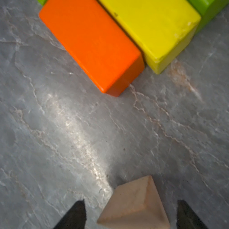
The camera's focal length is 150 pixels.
**Homework: in the wrist camera image, how far above or below the gripper axis is the brick rectangle at (x=117, y=32)? Measure in meters.**
From the hand camera's perspective, the brick rectangle at (x=117, y=32) is offset from the gripper centerline by 0.092 metres up.

**how far do I still have to push forward to be even with the brick rectangle at (x=117, y=32)
Measure in meters.**
The axial distance from the jaws to the brick rectangle at (x=117, y=32) is 0.030 metres.

**How far must the arm move sideways so the gripper is aligned with the brick rectangle at (x=117, y=32)? Measure in meters.**
The side-to-side move that centers the gripper on the brick rectangle at (x=117, y=32) is 0.007 metres to the left.

